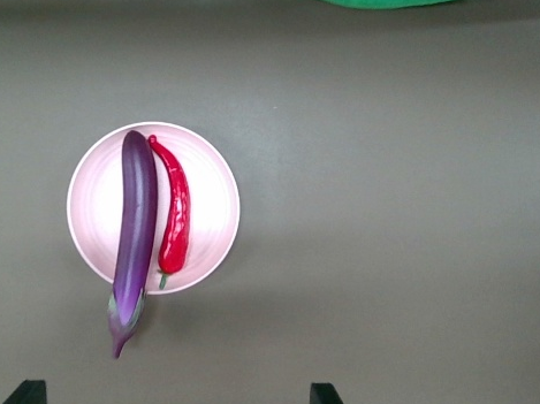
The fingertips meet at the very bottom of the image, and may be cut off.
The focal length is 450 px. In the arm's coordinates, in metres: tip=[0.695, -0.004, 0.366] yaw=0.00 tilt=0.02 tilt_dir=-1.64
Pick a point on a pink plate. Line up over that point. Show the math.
Pink plate: pixel (96, 188)
Going straight down, the gripper lands at: (200, 241)
Offset right in the picture: about -0.121 m
Offset up in the picture: about 0.065 m
Picture right, in the arm's axes = (cos(yaw), sin(yaw)) = (cos(0.00), sin(0.00)) = (1.000, 0.000)
Picture up, in the arm's axes = (-sin(yaw), cos(yaw)) = (0.000, 1.000)
Move = offset right * picture right + offset up * picture up = -0.121 * (1.000, 0.000) + 0.065 * (0.000, 1.000) = (-0.121, 0.065) m
Target = tip + move = (0.695, -0.004) + (-0.121, 0.065) = (0.574, 0.061) m
Distance to move = sqrt((-0.121)^2 + 0.065^2) = 0.137 m
Already lined up (within 0.02 m)? 0.137 >= 0.02, so no
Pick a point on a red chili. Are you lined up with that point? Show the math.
Red chili: pixel (173, 252)
Going straight down, the gripper lands at: (200, 241)
Offset right in the picture: about -0.032 m
Offset up in the picture: about -0.011 m
Picture right, in the arm's axes = (cos(yaw), sin(yaw)) = (cos(0.00), sin(0.00)) = (1.000, 0.000)
Picture up, in the arm's axes = (-sin(yaw), cos(yaw)) = (0.000, 1.000)
Move = offset right * picture right + offset up * picture up = -0.032 * (1.000, 0.000) + (-0.011) * (0.000, 1.000) = (-0.032, -0.011) m
Target = tip + move = (0.695, -0.004) + (-0.032, -0.011) = (0.663, -0.015) m
Distance to move = sqrt((-0.032)^2 + (-0.011)^2) = 0.034 m
Lined up (within 0.02 m)? 0.034 >= 0.02, so no
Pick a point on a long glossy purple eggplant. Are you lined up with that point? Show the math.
Long glossy purple eggplant: pixel (139, 168)
Going straight down, the gripper lands at: (200, 241)
Offset right in the picture: about -0.064 m
Offset up in the picture: about 0.086 m
Picture right, in the arm's axes = (cos(yaw), sin(yaw)) = (cos(0.00), sin(0.00)) = (1.000, 0.000)
Picture up, in the arm's axes = (-sin(yaw), cos(yaw)) = (0.000, 1.000)
Move = offset right * picture right + offset up * picture up = -0.064 * (1.000, 0.000) + 0.086 * (0.000, 1.000) = (-0.064, 0.086) m
Target = tip + move = (0.695, -0.004) + (-0.064, 0.086) = (0.631, 0.082) m
Distance to move = sqrt((-0.064)^2 + 0.086^2) = 0.107 m
Lined up (within 0.02 m)? 0.107 >= 0.02, so no
